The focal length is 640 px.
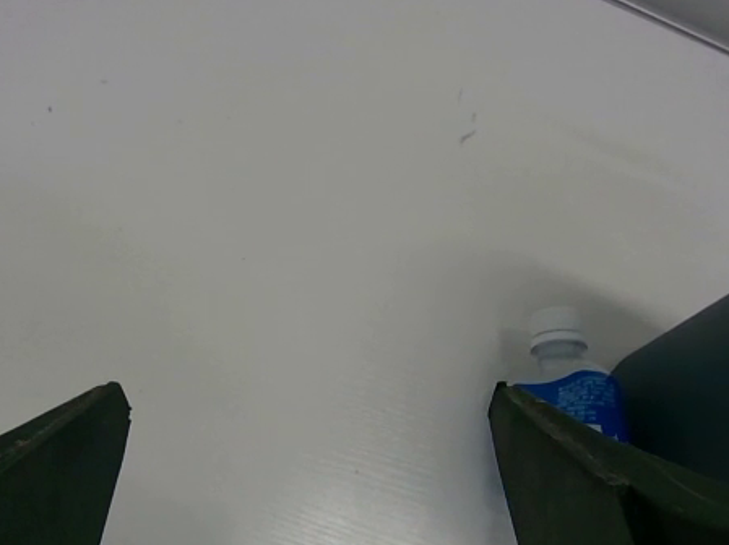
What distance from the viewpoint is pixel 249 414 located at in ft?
1.120

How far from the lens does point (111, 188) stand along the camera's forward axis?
14.89 inches

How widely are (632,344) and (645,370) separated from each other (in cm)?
6.3

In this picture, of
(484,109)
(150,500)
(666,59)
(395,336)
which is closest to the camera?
(150,500)

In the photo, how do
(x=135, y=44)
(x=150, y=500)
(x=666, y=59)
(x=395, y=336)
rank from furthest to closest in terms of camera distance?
(x=666, y=59)
(x=135, y=44)
(x=395, y=336)
(x=150, y=500)

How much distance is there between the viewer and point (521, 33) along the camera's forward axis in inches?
21.36

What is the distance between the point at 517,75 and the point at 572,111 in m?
0.052

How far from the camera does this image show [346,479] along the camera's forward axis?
340mm

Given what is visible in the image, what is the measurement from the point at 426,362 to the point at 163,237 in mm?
174

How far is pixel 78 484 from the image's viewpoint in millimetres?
117

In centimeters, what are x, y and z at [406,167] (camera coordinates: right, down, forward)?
(2.9, -7.1, 44.7)

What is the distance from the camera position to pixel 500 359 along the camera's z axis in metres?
0.400

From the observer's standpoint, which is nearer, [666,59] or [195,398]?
[195,398]

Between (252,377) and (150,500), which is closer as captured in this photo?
(150,500)

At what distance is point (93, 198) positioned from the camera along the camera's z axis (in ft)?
1.221

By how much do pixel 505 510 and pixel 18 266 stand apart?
30.5 centimetres

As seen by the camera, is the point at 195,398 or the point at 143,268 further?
the point at 143,268

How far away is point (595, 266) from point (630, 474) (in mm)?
387

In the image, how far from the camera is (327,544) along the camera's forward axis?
0.322 m

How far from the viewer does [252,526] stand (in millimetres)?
316

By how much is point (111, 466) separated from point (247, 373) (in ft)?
0.708

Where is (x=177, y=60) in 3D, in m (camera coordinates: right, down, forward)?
(-0.126, -0.142, 0.434)

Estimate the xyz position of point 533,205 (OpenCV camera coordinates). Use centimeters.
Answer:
(12.0, -4.7, 46.3)
